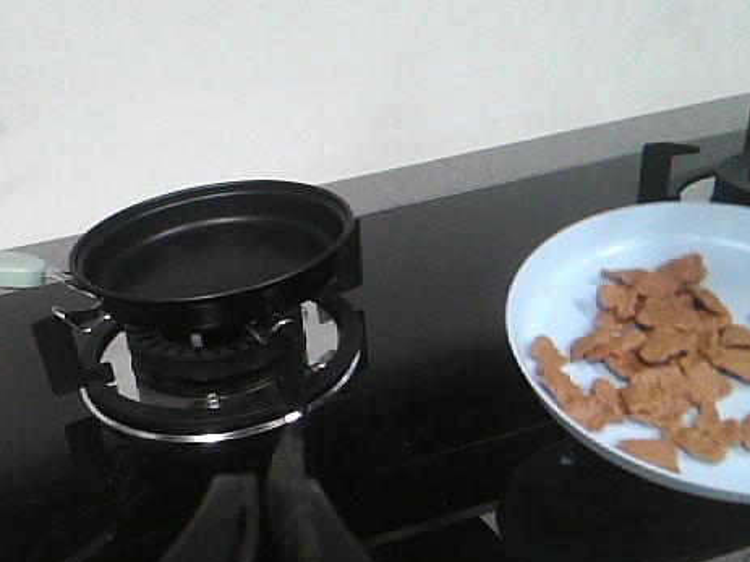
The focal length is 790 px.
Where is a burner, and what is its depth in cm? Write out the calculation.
Location: (198, 389)
Opposite edges: (81, 390), (359, 359)
Apparent size = sqrt((359 - 81)^2 + (390 - 359)^2) = 280 px
Actual size ≈ 16.7 cm
Depth = focal length * actual size / apparent size = 790 * 16.7 / 280 = 47.1 cm
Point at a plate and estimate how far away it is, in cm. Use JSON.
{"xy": [551, 300], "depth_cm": 42.6}
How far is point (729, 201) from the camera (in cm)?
56.5
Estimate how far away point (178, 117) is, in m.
0.700
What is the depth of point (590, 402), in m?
0.379
